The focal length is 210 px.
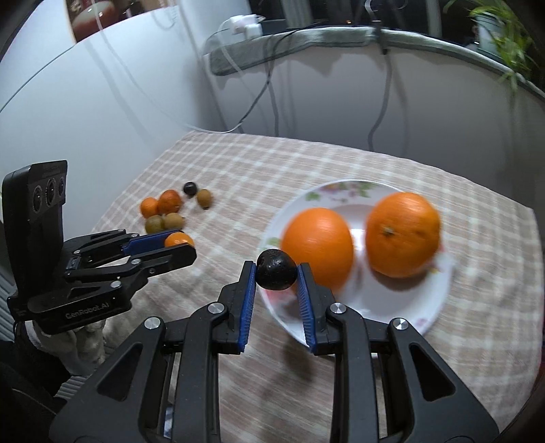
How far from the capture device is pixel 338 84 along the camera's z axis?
0.363 meters

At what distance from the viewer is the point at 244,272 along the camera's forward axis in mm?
107

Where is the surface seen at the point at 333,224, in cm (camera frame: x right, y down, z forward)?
(4.5, 0.7, 15.3)

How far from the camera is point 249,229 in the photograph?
253 millimetres

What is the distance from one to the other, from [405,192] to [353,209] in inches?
2.70

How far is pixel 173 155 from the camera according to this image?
445 millimetres

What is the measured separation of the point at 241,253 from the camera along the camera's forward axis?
0.762 ft

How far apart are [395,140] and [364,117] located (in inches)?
3.38

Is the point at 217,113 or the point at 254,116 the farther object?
the point at 217,113

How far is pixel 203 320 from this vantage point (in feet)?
0.228

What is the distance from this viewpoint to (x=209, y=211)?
28.9 cm

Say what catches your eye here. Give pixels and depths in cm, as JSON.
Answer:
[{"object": "dark round fruit", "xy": [276, 269], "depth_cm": 11.0}]

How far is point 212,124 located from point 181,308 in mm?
567

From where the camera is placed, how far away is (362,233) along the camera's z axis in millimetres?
209

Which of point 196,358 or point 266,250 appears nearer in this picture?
point 196,358

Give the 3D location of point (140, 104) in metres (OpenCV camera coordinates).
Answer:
(-0.323, -0.268, 0.378)

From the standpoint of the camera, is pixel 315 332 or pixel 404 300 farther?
pixel 404 300

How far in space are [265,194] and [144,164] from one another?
1.198ft
